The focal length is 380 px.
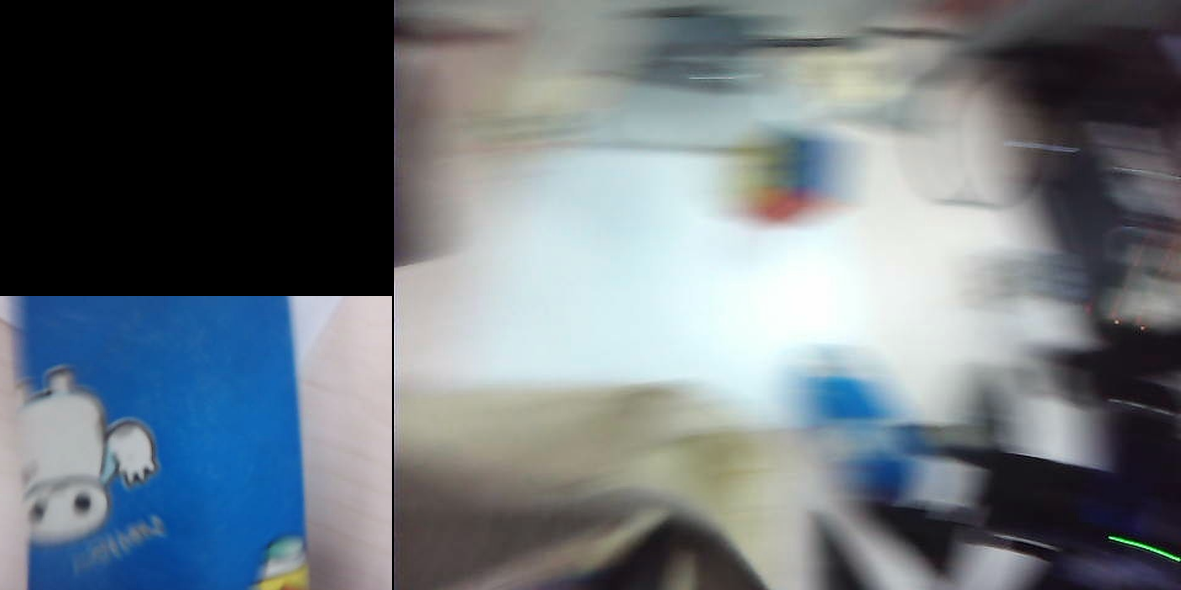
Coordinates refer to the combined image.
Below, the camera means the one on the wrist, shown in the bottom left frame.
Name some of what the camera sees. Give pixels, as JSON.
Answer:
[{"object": "blue printed case", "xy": [160, 468]}]

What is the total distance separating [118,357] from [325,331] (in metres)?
0.062

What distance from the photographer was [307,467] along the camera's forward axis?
113 millimetres

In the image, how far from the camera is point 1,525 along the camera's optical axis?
12.7 cm

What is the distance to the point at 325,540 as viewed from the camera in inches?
4.31

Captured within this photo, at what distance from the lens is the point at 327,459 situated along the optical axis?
0.366 feet

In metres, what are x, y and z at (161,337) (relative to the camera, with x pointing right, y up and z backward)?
(-0.009, 0.028, -0.101)

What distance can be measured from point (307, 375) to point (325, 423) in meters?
0.016

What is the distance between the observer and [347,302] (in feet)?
0.384

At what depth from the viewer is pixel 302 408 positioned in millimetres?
116

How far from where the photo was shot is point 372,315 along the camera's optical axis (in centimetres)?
11.5

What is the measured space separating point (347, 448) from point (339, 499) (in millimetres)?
15

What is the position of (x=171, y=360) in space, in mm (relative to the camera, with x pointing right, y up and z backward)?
(-6, 22, -100)

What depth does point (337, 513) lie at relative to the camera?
0.359ft

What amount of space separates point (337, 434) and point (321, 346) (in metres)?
0.028
